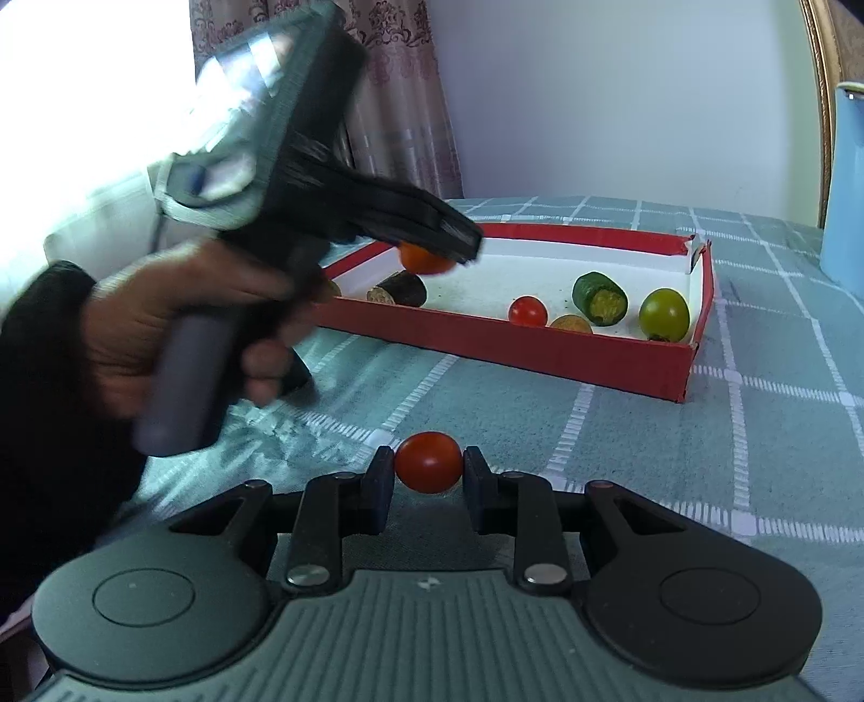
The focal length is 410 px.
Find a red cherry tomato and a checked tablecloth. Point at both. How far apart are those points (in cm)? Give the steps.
Red cherry tomato: at (429, 461), depth: about 11.9 cm
Checked tablecloth: at (702, 458), depth: about 15.1 cm
Offset across the image: about 12.7 cm
Depth offset = 15.1 - 11.9 = 3.2 cm
Distance = sqrt(offset across the image^2 + depth offset^2) = sqrt(12.7^2 + 3.2^2) = 13.1 cm
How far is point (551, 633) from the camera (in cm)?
4.4
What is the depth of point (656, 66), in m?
0.715
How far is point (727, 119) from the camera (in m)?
0.662
